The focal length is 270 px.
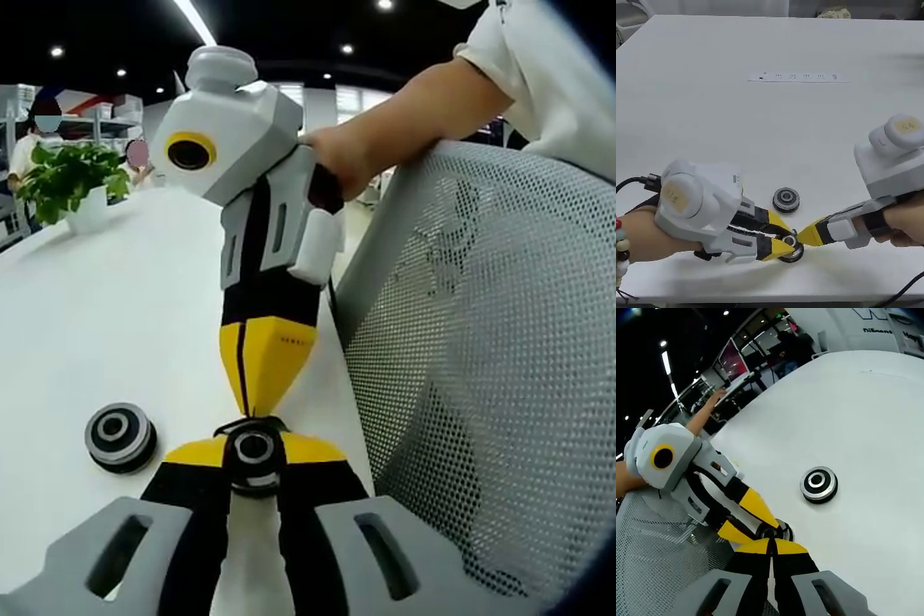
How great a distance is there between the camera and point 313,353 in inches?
8.15

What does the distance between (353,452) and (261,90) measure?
0.655 ft

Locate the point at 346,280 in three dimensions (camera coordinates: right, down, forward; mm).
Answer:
(40, -28, 273)

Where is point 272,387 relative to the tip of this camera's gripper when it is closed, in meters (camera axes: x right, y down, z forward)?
(0.000, -0.025, 0.003)

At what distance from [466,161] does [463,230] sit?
6.3 centimetres

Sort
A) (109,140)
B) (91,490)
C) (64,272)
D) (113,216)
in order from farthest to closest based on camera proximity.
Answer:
(109,140), (113,216), (64,272), (91,490)

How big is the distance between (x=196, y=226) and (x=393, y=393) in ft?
1.662

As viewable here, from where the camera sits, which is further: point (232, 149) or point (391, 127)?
point (391, 127)

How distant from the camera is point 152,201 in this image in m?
0.914

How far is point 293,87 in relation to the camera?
4.237 metres

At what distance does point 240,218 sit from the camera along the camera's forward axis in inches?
6.00

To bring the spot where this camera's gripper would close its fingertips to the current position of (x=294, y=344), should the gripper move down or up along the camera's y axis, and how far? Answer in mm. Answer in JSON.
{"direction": "up", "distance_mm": 45}

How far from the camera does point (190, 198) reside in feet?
2.949

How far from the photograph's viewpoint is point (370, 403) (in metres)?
0.191

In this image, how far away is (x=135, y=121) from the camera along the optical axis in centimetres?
281.3

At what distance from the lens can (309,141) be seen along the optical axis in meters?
0.162

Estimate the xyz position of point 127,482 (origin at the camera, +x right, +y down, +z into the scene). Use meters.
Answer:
(-0.092, 0.095, 0.099)

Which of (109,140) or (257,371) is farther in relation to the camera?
(109,140)

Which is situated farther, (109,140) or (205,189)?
(109,140)

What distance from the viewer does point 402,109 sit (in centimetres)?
17.8

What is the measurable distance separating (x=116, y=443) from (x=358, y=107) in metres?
6.365

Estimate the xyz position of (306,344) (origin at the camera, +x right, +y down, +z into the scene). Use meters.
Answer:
(-0.001, 0.016, 0.119)

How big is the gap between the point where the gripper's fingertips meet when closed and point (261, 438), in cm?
1.3

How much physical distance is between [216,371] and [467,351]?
167 mm

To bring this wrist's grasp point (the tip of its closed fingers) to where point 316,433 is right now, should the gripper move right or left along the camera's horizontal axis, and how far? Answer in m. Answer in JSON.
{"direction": "right", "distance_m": 0.022}

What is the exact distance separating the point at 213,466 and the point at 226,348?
0.067 m

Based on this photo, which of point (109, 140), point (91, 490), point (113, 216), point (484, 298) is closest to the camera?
point (91, 490)
